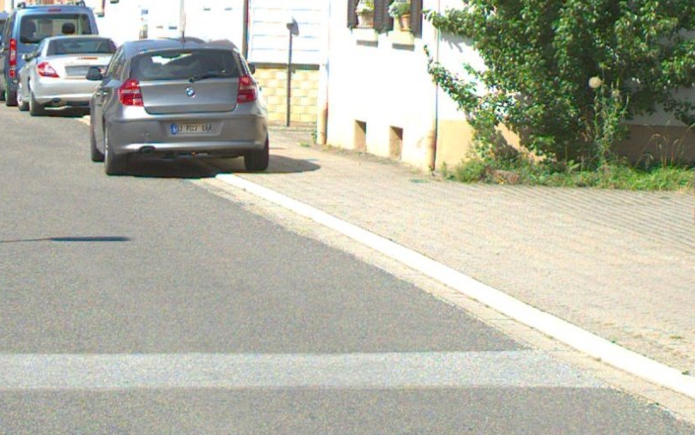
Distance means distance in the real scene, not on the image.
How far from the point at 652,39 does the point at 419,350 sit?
1417 centimetres

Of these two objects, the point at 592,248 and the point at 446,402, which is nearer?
the point at 446,402

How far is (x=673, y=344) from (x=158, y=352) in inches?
102

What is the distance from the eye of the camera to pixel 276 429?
1196cm

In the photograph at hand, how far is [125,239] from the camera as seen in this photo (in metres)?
21.8

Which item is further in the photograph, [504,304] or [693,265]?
[693,265]

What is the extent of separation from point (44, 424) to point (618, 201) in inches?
596

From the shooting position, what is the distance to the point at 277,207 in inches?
1012

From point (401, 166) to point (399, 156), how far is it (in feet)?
6.57

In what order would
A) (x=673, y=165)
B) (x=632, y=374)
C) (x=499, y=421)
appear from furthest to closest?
(x=673, y=165) → (x=632, y=374) → (x=499, y=421)

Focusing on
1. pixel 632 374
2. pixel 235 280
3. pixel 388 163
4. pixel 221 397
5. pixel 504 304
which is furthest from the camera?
pixel 388 163

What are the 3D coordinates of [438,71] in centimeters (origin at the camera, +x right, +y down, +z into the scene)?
(101, -160, 3252)

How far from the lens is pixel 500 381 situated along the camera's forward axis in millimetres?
13681

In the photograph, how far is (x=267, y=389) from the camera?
13.3 meters

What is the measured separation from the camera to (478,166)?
30.9 m

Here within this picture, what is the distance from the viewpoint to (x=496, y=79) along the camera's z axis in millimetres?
30834

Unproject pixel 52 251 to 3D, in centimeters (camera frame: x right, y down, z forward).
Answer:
(-207, 24, 2065)

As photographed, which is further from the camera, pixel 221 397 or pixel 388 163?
pixel 388 163

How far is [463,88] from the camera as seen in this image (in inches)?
1221

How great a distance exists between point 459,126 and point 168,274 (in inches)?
494

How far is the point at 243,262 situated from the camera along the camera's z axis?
65.1ft

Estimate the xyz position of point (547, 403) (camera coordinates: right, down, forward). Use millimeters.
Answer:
(861, 794, 12793)

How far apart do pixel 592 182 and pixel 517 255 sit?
349 inches
